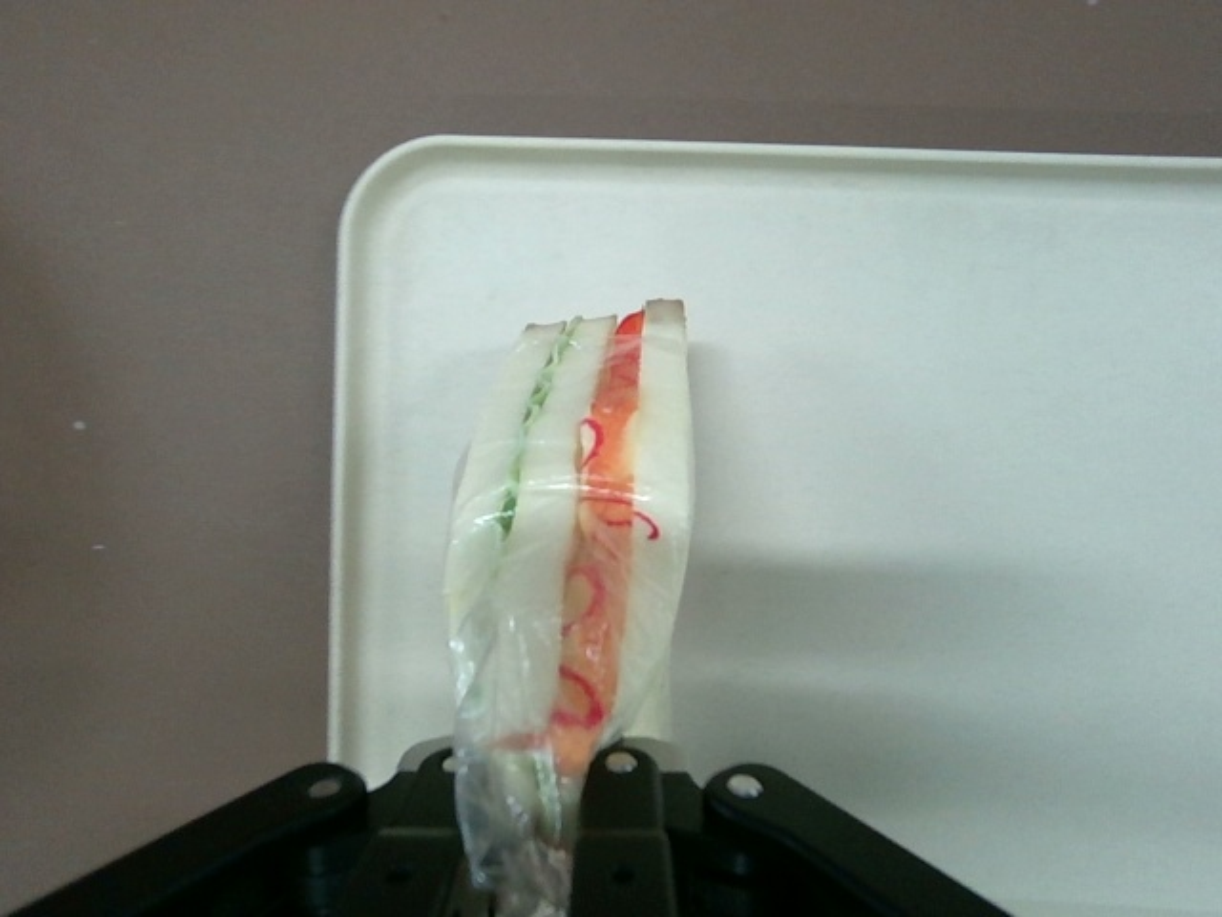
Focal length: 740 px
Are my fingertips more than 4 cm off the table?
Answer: Yes.
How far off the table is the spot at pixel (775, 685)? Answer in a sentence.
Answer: It's 0.0 cm up.
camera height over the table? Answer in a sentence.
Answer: It's 25.0 cm up.
